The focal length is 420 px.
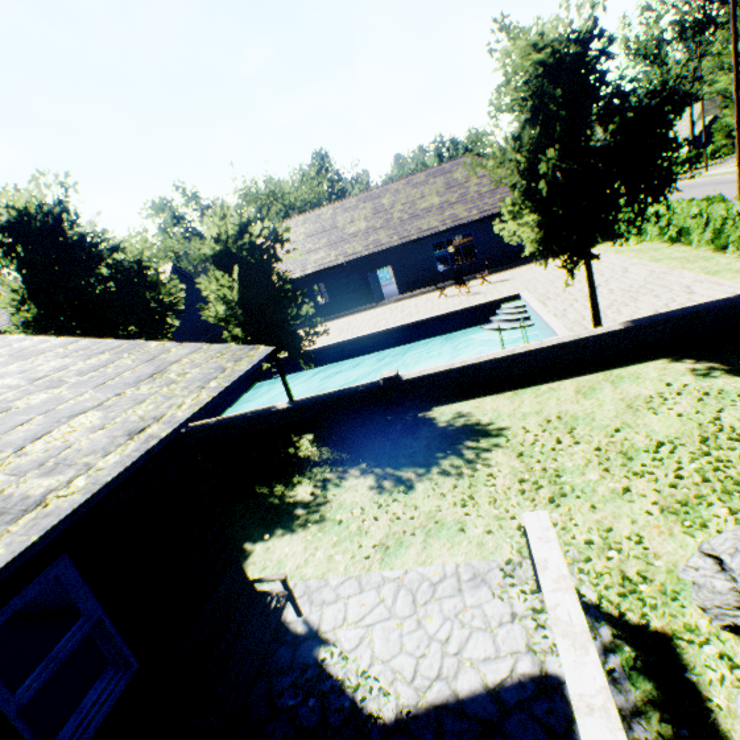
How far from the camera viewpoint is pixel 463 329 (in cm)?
2081

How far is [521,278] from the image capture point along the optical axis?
22833 millimetres

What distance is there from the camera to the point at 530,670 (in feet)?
14.0

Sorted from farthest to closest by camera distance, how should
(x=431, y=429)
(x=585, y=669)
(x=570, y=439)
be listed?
(x=431, y=429), (x=570, y=439), (x=585, y=669)

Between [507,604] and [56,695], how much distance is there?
249 inches

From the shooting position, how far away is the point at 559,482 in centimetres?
669

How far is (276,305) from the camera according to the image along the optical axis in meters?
11.2

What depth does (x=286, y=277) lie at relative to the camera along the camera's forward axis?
12.2 metres

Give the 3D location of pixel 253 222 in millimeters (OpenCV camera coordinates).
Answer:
(-3311, -4215, 12087)

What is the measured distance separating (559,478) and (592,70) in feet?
29.7

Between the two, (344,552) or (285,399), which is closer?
(344,552)

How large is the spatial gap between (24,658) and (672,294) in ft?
58.6

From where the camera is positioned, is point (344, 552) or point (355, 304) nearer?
point (344, 552)

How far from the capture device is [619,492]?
6.18m

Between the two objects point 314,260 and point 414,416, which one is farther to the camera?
point 314,260

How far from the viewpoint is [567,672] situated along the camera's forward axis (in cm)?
314

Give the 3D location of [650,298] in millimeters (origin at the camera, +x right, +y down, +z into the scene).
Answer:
(8951, -2266, 13584)

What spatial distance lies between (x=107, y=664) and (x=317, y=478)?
462 centimetres

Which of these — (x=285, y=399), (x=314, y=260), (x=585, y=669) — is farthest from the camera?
(x=314, y=260)

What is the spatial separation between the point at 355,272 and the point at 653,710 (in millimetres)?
28975

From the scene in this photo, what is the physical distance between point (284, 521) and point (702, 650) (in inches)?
249

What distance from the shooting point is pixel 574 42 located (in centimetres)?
904

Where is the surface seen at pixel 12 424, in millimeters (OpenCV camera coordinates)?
(-3215, 487, 3755)
